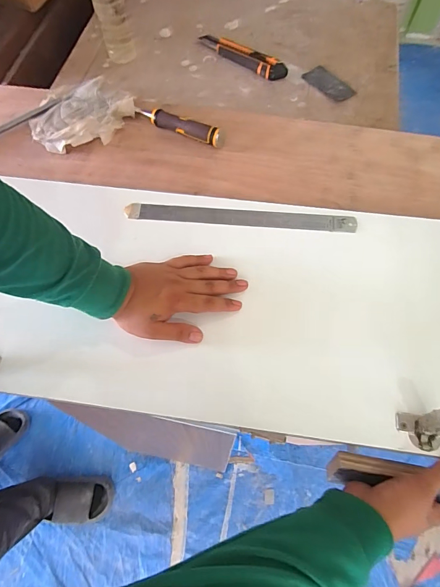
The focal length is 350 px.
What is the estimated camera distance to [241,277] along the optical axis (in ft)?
1.56

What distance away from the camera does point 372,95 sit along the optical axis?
66.0cm

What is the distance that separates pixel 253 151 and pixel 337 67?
0.945 feet

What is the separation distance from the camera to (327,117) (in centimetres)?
62.9

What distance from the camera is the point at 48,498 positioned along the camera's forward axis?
3.139 ft

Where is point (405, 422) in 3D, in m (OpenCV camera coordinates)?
(0.211, 0.147, 0.397)

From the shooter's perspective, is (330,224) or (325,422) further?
(330,224)

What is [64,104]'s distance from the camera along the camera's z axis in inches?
24.94

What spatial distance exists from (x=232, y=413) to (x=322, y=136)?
1.590ft

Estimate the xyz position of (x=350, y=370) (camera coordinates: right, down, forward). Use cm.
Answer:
(16.0, 9.4, 42.7)

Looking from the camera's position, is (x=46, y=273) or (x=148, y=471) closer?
(x=46, y=273)

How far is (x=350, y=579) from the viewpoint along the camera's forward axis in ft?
1.00

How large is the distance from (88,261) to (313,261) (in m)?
0.29

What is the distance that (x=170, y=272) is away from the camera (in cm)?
44.4

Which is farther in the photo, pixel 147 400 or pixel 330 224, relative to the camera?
pixel 330 224

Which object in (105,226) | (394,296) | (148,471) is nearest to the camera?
(394,296)

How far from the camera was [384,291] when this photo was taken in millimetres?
468

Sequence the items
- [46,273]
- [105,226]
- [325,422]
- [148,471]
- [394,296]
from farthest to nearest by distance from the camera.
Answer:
[148,471]
[105,226]
[394,296]
[325,422]
[46,273]

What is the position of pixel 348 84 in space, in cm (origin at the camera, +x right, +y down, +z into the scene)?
(24.5, -39.9, 66.5)

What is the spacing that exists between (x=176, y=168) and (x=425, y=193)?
1.320 feet

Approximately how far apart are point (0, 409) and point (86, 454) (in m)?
0.32

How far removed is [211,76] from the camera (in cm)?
69.4

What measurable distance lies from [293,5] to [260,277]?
68.4cm
